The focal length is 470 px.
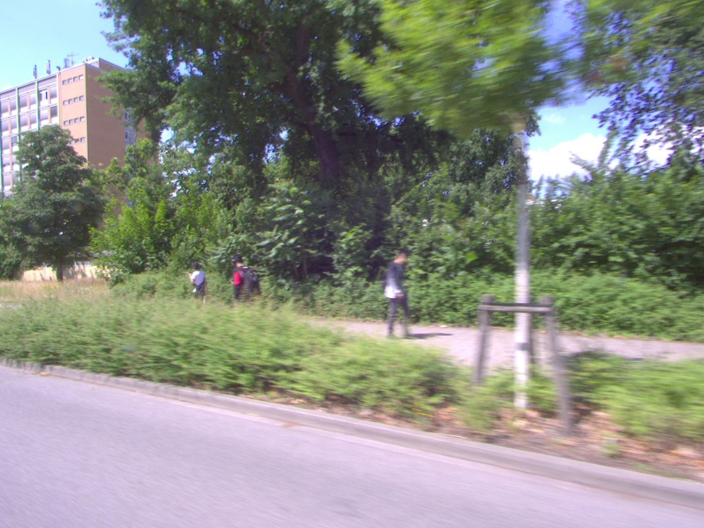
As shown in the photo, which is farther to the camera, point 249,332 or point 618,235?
point 618,235

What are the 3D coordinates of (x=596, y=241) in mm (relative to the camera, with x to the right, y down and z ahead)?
(5424, -489, 10204)

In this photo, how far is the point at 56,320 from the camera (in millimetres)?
7619

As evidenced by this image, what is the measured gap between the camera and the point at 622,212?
9738 millimetres

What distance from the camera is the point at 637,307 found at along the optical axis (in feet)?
28.6

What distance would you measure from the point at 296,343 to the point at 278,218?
10.3 meters

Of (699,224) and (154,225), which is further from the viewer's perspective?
(154,225)

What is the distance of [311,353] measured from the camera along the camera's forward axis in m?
5.78

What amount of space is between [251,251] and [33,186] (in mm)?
24328

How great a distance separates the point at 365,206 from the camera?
14661 mm

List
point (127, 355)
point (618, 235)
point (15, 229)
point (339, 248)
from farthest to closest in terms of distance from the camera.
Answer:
point (15, 229), point (339, 248), point (618, 235), point (127, 355)

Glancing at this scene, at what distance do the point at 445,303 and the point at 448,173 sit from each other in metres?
3.16

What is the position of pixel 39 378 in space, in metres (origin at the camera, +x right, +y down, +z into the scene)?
(-4.72, 1.67, 7.15)

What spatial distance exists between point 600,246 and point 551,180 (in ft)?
6.43

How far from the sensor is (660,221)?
8983mm

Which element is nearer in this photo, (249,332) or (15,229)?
(249,332)

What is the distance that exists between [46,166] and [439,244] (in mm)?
30990

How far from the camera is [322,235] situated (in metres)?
14.1

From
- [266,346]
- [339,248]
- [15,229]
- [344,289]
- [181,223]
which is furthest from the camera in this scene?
[15,229]

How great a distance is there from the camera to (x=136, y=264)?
22213 mm

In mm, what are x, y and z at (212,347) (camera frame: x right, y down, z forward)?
(-1749, 1003, 5881)

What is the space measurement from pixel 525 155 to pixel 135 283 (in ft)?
56.8

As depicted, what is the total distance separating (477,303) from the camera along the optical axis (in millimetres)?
10347
